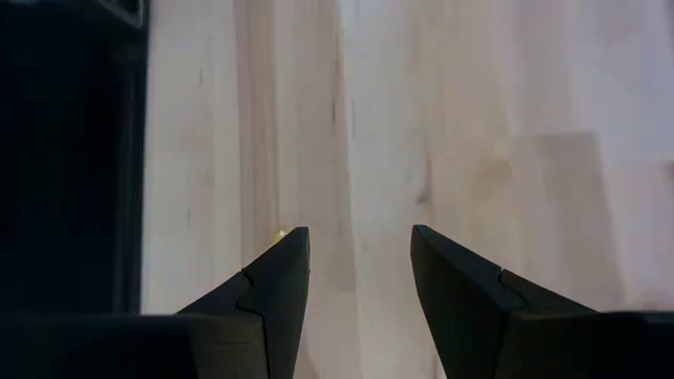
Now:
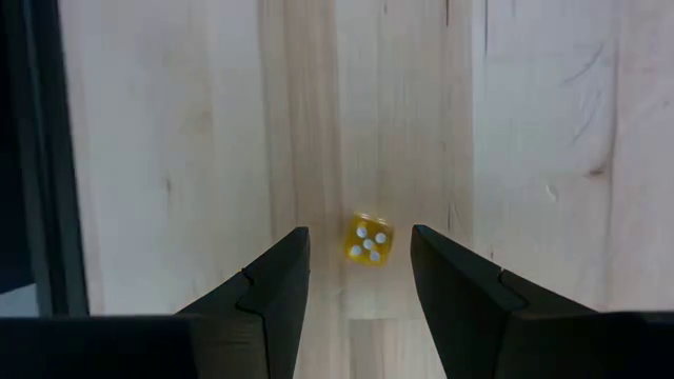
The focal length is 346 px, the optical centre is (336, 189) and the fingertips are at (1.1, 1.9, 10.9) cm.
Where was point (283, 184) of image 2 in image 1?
[248, 216]
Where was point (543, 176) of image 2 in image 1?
[391, 203]
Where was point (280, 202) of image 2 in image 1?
[247, 224]
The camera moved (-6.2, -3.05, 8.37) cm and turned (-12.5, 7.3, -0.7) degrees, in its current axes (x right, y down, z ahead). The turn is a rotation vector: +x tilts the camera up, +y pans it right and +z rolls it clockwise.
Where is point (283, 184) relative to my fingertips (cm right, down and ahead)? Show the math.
Match in image 1: (248, 216)
Lens distortion: small
Without the rotation = (248, 216) rotated by (12.5, -7.3, 0.7) degrees = (198, 138)
Shift in x = 198 - 283 = -85 px
Pixels from centre = 198 - 336 = -138 px
Depth = (focal length · move right - pixels from centre · move ahead) / shift = (346 · (-6.2) - (-138) · 8.37) / (-85) = (-2145.2 - (-1155.06)) / (-85) = -990.14 / (-85) = 11.6 cm
Right of the camera = (x - centre x) · depth / focal length = (283 - 336) · 11.6 / 346 = -1.8 cm
Down from the camera = (y - centre y) · depth / focal length = (184 - 189) · 11.6 / 346 = -0.2 cm
From the fingertips = (right, down, depth) - fingertips = (-1.8, -0.2, 11.6) - (1.1, 1.9, 10.9) = (-2.9, -2.1, 0.7) cm
Would the fingertips close on that exact spot? maybe
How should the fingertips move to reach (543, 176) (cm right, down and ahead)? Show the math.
Match in image 1: (391, 203)
Lens distortion: small
Without the rotation = (391, 203) rotated by (12.5, -7.3, 0.7) degrees = (347, 127)
Shift in x = 347 - 543 = -196 px
Pixels from centre = 347 - 336 = 11 px
Depth = (focal length · move right - pixels from centre · move ahead) / shift = (346 · (-6.2) - 11 · 8.37) / (-196) = (-2145.2 - 92.07) / (-196) = -2237.27 / (-196) = 11.4 cm
Right of the camera = (x - centre x) · depth / focal length = (543 - 336) · 11.4 / 346 = 6.8 cm
Down from the camera = (y - centre y) · depth / focal length = (176 - 189) · 11.4 / 346 = -0.4 cm
From the fingertips = (right, down, depth) - fingertips = (6.8, -0.4, 11.4) - (1.1, 1.9, 10.9) = (5.7, -2.3, 0.5) cm
Would the fingertips close on that exact spot? no
